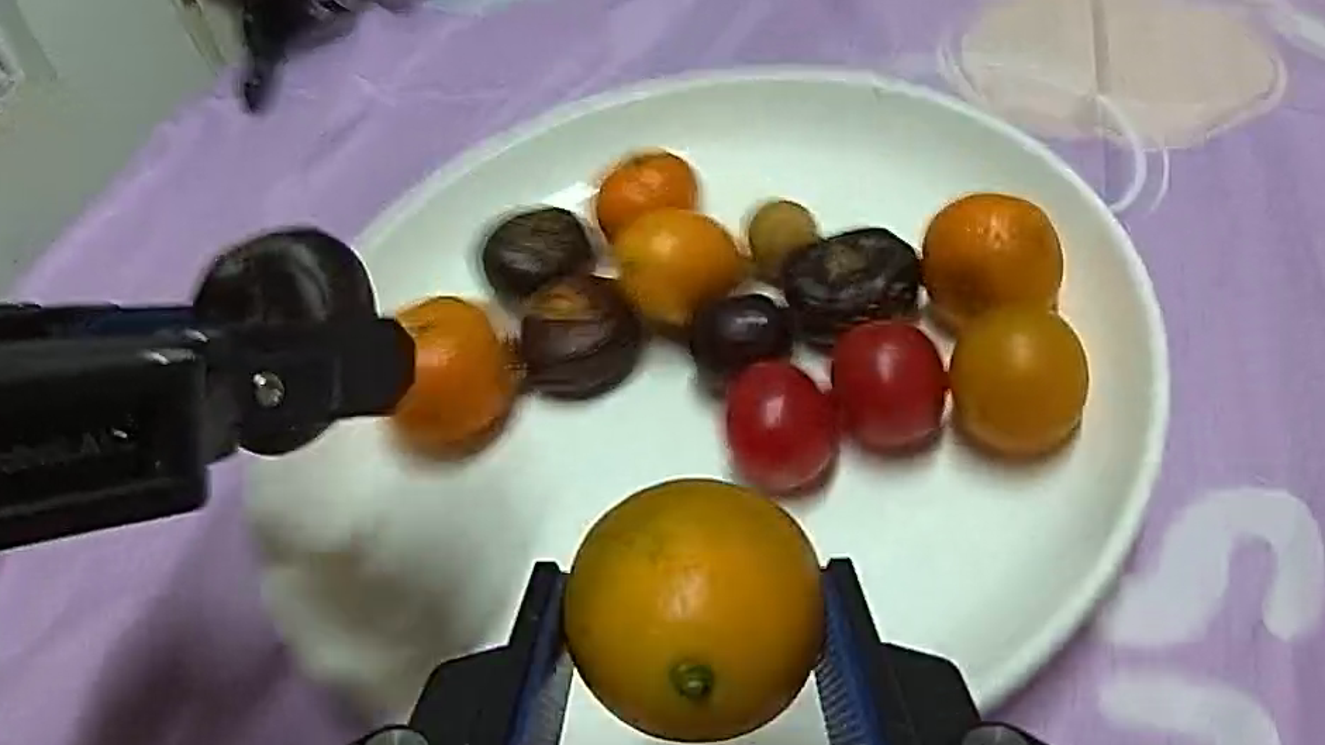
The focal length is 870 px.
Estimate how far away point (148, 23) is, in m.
1.18
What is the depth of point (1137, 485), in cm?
17.1
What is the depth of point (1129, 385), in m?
0.19
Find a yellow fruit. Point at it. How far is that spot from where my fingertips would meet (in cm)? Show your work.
Where the fingertips would meet: pixel (708, 607), depth: about 12.9 cm
Yellow fruit: pixel (692, 602), depth: about 10.0 cm
Ahead = object depth - fingertip depth = 10.0 - 12.9 = -2.9 cm
Right of the fingertips: about -0.2 cm
Down from the fingertips: about -0.9 cm
Straight-line distance = sqrt(ahead^2 + right^2 + down^2) = sqrt((-2.9)^2 + (-0.2)^2 + (-0.9)^2) = 3.0 cm
